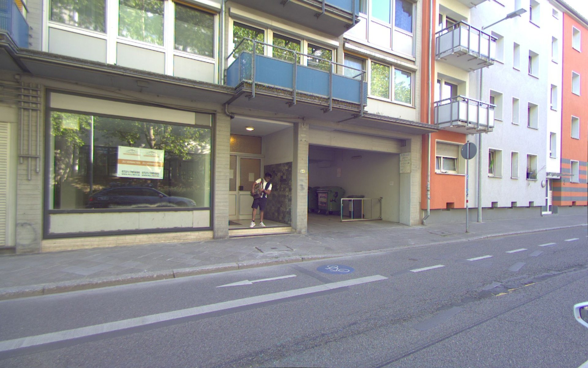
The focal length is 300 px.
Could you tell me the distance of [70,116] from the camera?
6.89m

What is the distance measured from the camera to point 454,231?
10707 mm

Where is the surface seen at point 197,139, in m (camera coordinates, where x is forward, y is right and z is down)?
(9.26, -3.02, -1.37)

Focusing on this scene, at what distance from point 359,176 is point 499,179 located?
7154 mm

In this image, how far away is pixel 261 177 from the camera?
367 inches

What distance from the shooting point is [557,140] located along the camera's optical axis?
18758mm

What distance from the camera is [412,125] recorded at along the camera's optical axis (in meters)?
10.8

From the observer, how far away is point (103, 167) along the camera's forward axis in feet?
61.5

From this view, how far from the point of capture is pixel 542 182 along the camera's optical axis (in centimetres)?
1877

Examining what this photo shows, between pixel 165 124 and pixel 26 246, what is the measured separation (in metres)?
3.85

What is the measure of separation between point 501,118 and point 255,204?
13.7m

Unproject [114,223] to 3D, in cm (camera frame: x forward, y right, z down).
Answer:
(709, -426, 85)

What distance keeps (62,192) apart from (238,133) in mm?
6508

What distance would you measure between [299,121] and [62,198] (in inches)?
345

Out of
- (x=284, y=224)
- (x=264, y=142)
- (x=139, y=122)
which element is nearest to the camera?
(x=139, y=122)

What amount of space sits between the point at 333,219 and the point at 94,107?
8970mm

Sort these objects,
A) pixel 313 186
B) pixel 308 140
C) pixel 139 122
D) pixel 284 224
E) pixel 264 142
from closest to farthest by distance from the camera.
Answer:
pixel 139 122
pixel 284 224
pixel 308 140
pixel 264 142
pixel 313 186

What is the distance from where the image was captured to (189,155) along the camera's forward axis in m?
10.8

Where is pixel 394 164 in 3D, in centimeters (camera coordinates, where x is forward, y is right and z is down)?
(1293, 423, -88)

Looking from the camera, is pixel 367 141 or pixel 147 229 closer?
pixel 147 229

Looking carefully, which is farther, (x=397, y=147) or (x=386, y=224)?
(x=397, y=147)

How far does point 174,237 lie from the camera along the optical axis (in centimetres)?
767

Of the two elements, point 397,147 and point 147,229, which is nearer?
point 147,229
